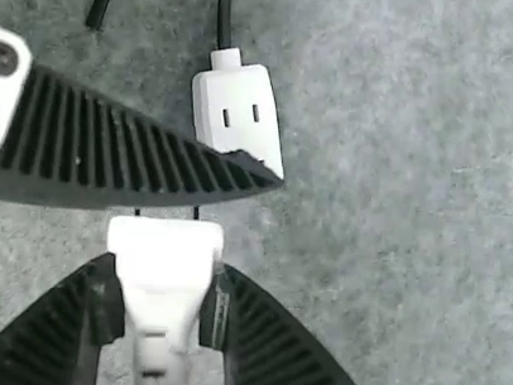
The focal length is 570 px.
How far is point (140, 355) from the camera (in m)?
0.125
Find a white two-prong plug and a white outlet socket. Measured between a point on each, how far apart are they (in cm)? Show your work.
White two-prong plug: pixel (159, 326), depth ~ 12.4 cm
White outlet socket: pixel (236, 119), depth ~ 22.0 cm
Offset in the image plane ~ 6.2 cm
Depth offset = 22.0 - 12.4 = 9.6 cm
Total distance = sqrt(offset in the image plane**2 + depth offset**2) = sqrt(6.2**2 + 9.6**2) = 11.4 cm
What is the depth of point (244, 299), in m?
0.120
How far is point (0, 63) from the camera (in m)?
0.101
